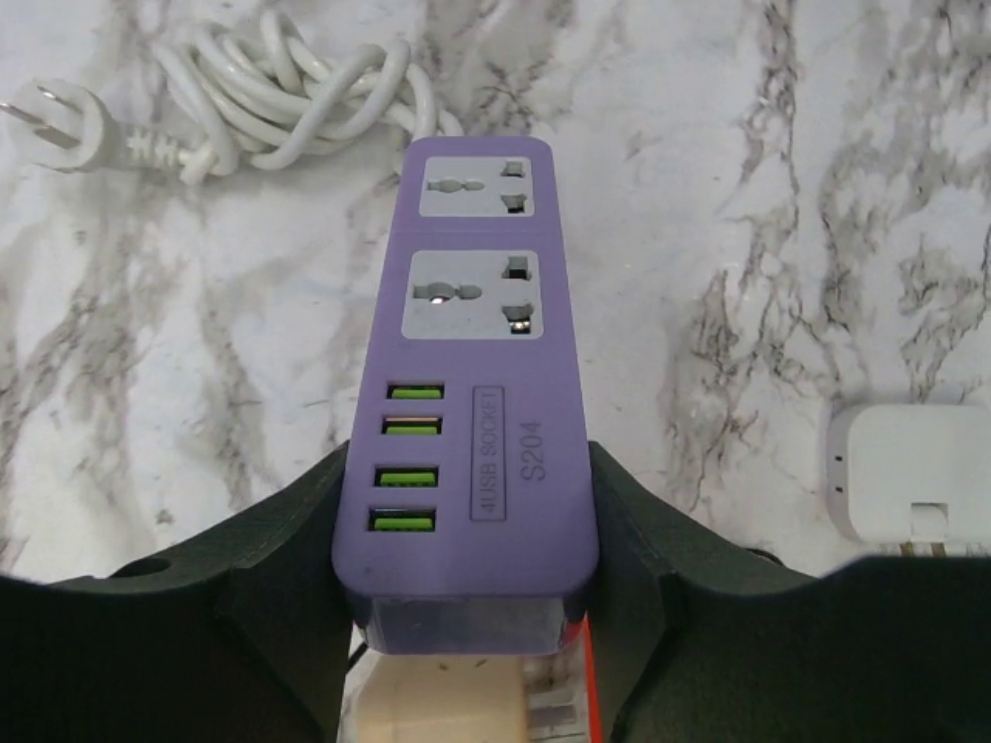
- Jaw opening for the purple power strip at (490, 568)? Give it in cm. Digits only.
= 4.7
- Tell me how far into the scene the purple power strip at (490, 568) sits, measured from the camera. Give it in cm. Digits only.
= 10.5
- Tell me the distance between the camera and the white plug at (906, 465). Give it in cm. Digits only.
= 24.3
